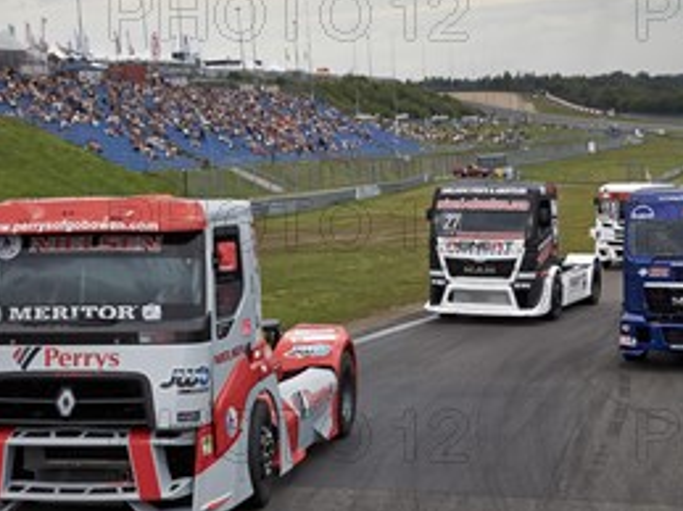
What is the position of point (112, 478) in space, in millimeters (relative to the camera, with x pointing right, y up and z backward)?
(-1767, -1719, -9719)

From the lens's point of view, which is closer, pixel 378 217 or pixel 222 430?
pixel 222 430

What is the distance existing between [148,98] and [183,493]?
66.5 m

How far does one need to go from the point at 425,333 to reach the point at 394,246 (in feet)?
63.5

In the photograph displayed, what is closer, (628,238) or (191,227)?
(191,227)

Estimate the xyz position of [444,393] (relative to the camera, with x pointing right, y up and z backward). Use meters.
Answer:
(1.34, -1.80, -16.33)

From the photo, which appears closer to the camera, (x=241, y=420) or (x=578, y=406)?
(x=241, y=420)

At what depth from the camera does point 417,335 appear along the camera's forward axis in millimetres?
22223

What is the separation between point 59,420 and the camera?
9610 millimetres

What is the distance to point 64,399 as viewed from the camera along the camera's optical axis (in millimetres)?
9552

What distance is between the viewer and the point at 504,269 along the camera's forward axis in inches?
931

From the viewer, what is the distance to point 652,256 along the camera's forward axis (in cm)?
1831

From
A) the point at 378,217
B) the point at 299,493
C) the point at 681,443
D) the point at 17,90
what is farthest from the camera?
the point at 17,90

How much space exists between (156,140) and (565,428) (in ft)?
178

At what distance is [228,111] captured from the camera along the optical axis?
78.8 m

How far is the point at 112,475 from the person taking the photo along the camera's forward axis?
9.74 m

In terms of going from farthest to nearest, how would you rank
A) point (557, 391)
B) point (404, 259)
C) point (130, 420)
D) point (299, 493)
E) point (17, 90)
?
point (17, 90) → point (404, 259) → point (557, 391) → point (299, 493) → point (130, 420)

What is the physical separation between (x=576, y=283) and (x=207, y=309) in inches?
674

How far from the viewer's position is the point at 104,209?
996cm

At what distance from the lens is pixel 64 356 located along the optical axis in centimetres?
949

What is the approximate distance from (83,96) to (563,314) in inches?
1992

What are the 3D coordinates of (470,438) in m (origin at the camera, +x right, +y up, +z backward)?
(1.39, -1.98, -13.53)

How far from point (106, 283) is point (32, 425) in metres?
1.22
